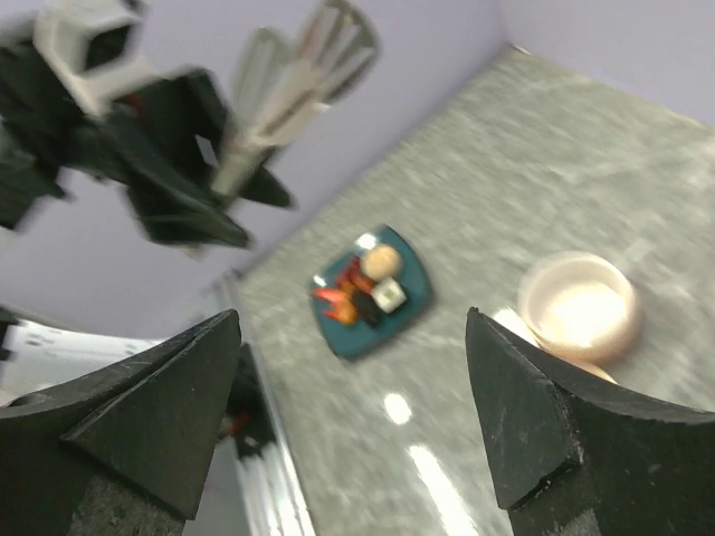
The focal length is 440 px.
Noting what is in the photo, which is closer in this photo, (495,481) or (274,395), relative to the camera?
(495,481)

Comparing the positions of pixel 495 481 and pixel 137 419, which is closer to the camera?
pixel 137 419

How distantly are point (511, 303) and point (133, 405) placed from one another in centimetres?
53.8

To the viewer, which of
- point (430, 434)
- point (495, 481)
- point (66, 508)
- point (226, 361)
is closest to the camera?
point (66, 508)

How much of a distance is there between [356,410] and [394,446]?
7.7 centimetres

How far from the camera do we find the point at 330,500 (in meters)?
0.556

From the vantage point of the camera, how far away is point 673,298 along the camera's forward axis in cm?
47.3

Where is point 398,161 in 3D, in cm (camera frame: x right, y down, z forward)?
(6.1, -19.7, 82.8)

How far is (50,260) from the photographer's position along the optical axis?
76.2 cm

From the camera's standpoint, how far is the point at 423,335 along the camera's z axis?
609mm

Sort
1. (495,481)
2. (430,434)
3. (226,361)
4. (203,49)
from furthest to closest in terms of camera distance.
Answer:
(203,49), (430,434), (226,361), (495,481)

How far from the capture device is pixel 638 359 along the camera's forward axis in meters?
0.460

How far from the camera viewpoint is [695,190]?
51.9 cm

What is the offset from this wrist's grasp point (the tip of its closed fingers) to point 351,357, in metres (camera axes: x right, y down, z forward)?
(-0.016, 0.118, 0.503)

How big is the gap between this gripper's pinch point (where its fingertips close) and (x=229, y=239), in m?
0.196

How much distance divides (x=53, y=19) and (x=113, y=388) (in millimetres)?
282

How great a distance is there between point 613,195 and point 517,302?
0.189 meters

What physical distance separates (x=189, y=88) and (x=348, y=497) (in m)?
0.488

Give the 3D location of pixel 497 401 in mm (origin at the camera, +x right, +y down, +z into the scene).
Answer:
(33, 34, 110)

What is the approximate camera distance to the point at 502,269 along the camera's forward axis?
0.597 meters

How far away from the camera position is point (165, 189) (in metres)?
0.294

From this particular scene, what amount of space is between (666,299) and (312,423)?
0.473 meters

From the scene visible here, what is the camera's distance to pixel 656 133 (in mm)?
583

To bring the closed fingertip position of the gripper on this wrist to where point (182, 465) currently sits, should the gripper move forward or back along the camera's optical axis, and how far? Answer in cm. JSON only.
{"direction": "back", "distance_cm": 4.6}

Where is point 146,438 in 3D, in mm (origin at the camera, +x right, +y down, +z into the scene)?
(-44, 35, 88)

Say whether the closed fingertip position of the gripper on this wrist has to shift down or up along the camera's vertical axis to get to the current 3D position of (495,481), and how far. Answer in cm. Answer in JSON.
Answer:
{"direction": "down", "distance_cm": 3.8}

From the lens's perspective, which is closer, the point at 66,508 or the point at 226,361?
the point at 66,508
